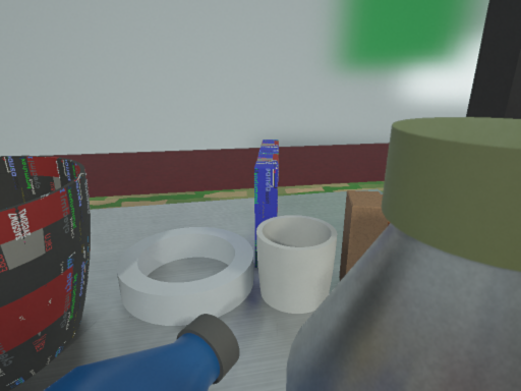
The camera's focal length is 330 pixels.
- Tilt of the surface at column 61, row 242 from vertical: 6°
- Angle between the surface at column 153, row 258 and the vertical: 0°
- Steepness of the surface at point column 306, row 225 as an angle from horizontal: 89°
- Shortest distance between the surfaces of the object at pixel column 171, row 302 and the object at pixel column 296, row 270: 5 mm
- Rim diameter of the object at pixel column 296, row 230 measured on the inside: 50 mm
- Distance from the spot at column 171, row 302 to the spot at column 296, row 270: 85 mm
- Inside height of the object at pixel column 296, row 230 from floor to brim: 47 mm
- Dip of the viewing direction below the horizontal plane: 20°
